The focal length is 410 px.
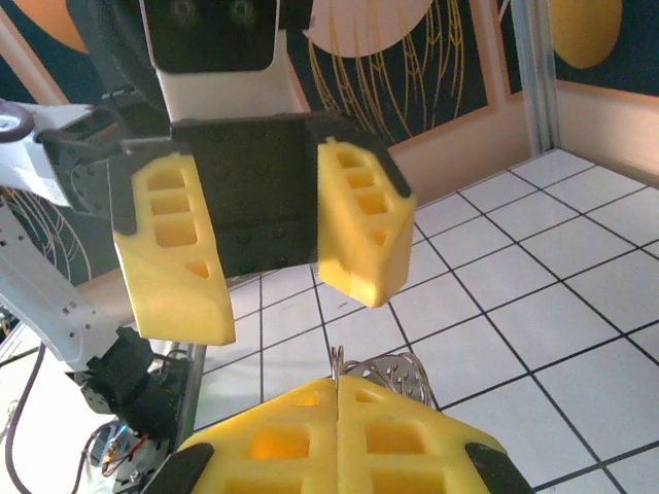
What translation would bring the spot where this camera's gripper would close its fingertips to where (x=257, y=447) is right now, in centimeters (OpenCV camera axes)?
(-1.4, 0.0, -2.2)

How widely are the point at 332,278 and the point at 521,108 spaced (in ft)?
2.489

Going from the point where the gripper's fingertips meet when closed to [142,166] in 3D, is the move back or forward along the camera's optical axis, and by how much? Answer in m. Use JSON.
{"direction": "forward", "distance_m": 0.036}

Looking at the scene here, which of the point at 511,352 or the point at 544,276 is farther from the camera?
the point at 544,276

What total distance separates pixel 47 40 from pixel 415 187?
0.652m

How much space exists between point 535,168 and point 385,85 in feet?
0.994

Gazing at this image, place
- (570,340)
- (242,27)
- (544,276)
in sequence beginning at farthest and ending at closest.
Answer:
(544,276), (570,340), (242,27)

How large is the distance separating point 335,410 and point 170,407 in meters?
0.553

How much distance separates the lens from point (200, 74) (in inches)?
5.64

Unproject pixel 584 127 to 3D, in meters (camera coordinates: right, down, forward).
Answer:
(0.436, -0.212, 0.688)

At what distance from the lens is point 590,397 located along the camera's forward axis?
1.212 feet

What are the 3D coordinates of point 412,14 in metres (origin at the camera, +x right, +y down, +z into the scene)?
(0.136, -0.387, 0.660)

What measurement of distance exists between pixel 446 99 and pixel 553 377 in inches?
20.52

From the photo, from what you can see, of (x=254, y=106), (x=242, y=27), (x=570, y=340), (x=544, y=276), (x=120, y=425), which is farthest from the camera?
(x=120, y=425)

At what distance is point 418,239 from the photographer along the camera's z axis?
68.0 cm

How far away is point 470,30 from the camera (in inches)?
26.91

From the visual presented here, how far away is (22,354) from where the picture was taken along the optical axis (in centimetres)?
89.9

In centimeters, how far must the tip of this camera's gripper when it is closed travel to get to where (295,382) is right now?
45.5

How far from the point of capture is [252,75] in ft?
0.498

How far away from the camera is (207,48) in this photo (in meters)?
0.135

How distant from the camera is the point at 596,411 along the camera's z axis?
1.177 ft

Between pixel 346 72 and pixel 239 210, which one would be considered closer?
pixel 239 210

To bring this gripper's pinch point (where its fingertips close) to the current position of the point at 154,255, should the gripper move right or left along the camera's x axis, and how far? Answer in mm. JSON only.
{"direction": "left", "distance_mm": 47}

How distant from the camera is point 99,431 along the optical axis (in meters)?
0.571

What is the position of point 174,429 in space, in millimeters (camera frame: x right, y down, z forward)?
(-201, 231, 524)

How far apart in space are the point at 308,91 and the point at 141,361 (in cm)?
49.3

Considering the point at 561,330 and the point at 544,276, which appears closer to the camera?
the point at 561,330
